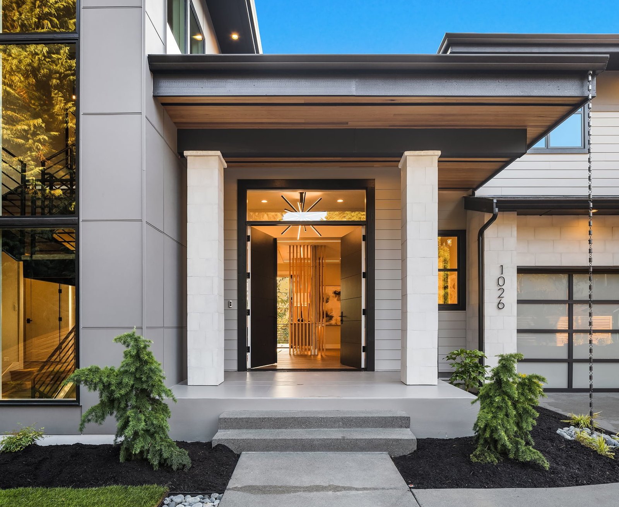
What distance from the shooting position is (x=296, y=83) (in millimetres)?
5148

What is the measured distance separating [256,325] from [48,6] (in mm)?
4783

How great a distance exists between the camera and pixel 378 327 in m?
7.28

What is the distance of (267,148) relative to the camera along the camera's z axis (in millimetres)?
5961

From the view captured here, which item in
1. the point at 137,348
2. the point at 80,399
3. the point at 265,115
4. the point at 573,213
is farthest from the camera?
the point at 573,213

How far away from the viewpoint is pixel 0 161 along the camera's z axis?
4867mm

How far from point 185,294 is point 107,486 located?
2.91 m

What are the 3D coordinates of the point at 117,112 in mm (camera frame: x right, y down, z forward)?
(-1896, -1391, 4883)

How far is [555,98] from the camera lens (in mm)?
5168

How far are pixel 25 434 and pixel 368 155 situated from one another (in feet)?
15.1

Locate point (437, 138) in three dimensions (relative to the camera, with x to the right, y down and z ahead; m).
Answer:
(1.56, -1.40, 6.00)

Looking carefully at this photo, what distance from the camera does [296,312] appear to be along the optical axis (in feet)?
38.3

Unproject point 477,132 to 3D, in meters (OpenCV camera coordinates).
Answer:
(2.06, -1.48, 6.05)

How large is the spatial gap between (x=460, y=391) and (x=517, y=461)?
4.02 ft

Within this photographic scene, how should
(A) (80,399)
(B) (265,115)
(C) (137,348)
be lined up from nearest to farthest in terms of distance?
1. (C) (137,348)
2. (A) (80,399)
3. (B) (265,115)

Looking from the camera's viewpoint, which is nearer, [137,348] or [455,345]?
[137,348]

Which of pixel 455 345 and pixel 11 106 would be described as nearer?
pixel 11 106

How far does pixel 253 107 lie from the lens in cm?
541

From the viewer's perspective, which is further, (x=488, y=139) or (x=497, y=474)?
(x=488, y=139)

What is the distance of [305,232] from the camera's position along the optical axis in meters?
9.97

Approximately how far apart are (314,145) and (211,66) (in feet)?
4.96

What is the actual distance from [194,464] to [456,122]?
15.1 ft

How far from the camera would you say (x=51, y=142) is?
4887mm
